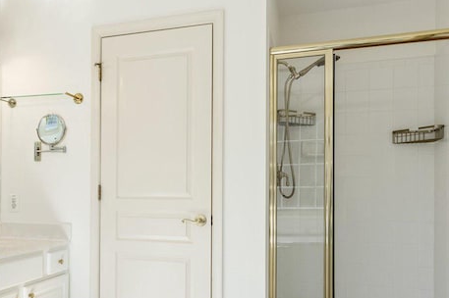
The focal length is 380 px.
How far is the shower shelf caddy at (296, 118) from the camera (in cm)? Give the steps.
Edges: (276, 116), (316, 120)
Real span ≈ 24.3 cm
Span in pixels = √((316 - 276)² + (120 - 116)²) = 40 px
Distance = focal length × real span / span in pixels = 380 × 24.3 / 40 = 230.8 cm
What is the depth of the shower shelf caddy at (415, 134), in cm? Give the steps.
Edges: (391, 138), (444, 132)
Real span ≈ 39.1 cm
Span in pixels = √((444 - 391)² + (138 - 132)²) = 53 px
Distance = focal length × real span / span in pixels = 380 × 39.1 / 53 = 280.3 cm
